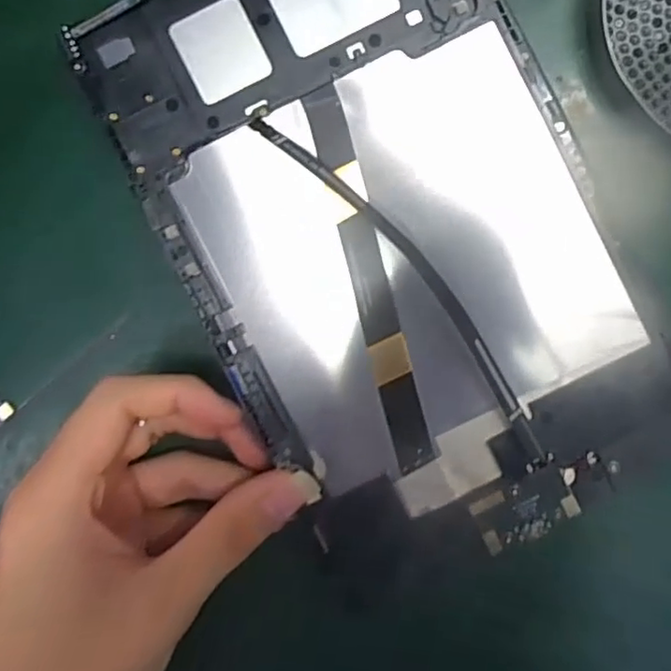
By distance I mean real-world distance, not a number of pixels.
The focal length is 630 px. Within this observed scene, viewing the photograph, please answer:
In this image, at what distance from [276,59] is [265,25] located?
0.044 ft

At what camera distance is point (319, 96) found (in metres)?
0.220

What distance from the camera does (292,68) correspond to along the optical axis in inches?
8.64

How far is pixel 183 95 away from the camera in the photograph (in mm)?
226

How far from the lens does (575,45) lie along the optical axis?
0.233 m

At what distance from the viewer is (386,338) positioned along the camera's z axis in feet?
0.781

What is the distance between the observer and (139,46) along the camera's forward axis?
0.223 m

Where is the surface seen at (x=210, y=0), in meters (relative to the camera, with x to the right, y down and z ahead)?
(-0.046, -0.123, 0.218)

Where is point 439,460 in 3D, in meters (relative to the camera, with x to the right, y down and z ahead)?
(0.040, 0.045, 0.246)

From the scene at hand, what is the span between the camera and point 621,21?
0.220 metres

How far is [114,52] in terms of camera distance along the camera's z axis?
224 mm

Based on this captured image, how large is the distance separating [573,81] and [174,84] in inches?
6.14

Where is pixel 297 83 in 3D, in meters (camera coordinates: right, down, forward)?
(-0.014, -0.093, 0.220)

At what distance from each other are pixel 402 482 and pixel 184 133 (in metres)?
0.153

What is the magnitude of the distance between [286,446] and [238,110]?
12.6 centimetres

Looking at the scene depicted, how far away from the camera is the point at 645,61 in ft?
0.732

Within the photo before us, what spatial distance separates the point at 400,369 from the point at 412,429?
2.3 cm
